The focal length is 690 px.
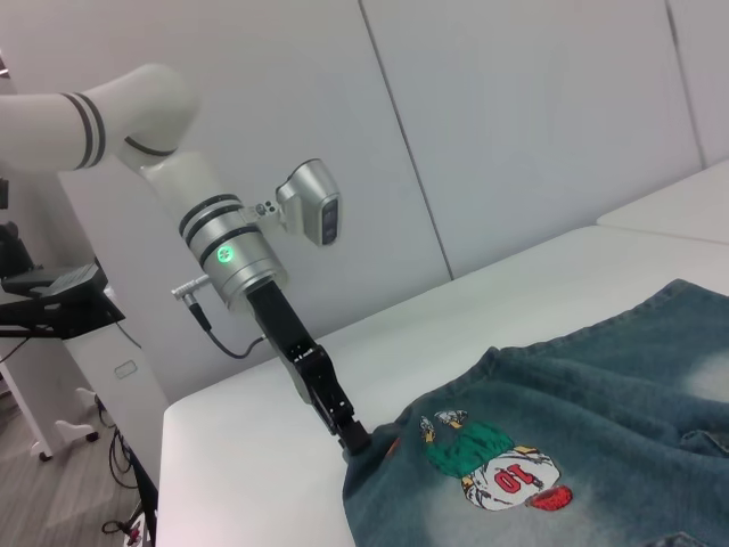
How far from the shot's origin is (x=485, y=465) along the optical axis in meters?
0.463

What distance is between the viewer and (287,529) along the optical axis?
0.480 metres

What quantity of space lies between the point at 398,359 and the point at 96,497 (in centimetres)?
178.7

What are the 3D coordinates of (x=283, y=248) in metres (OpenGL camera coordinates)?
(-0.111, 0.033, -0.862)

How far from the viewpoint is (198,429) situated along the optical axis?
726 millimetres

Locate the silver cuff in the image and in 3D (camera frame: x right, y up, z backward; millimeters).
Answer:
(232,246), at (-101, 21, -503)

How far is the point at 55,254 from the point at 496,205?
6.267 ft

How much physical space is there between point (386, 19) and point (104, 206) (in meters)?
0.400

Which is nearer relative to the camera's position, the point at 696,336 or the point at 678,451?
the point at 678,451

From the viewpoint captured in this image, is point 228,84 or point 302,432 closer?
point 302,432

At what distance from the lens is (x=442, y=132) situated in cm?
88.4

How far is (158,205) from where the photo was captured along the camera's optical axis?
80.9 centimetres

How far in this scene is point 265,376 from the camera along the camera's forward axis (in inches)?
31.75

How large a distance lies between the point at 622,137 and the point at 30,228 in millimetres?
2027

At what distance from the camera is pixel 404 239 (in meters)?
0.901

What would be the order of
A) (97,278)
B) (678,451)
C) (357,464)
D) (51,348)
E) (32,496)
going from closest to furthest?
1. (678,451)
2. (357,464)
3. (97,278)
4. (32,496)
5. (51,348)

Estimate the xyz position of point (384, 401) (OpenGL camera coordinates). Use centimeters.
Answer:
(1.1, -11.4, -62.3)

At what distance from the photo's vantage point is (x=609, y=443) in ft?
1.418
